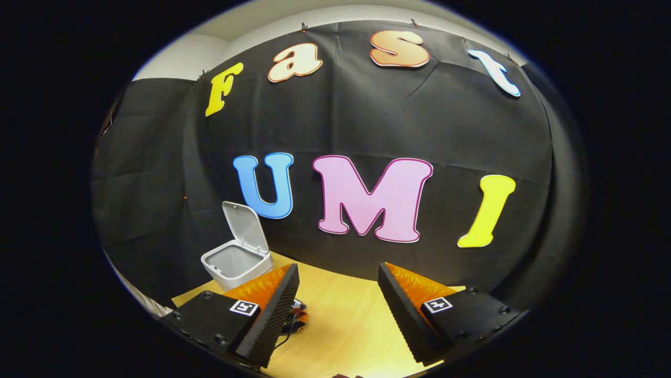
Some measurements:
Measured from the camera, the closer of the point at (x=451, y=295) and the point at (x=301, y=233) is the point at (x=451, y=295).
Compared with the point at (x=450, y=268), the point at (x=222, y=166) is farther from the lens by 22.1 centimetres.
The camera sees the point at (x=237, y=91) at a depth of 54.5 centimetres.
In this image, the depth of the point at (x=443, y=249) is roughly 51.6 centimetres.
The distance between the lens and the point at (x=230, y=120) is 61.9 centimetres.
